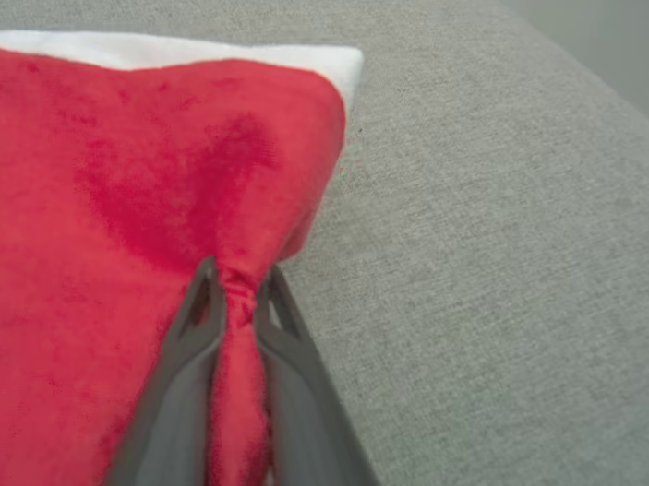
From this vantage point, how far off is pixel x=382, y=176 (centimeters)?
17.3
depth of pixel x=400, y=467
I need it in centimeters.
11.8
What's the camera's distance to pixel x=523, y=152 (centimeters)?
19.6
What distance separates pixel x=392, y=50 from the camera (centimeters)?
22.3
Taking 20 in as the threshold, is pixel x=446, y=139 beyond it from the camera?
nope
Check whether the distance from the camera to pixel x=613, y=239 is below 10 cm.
nope
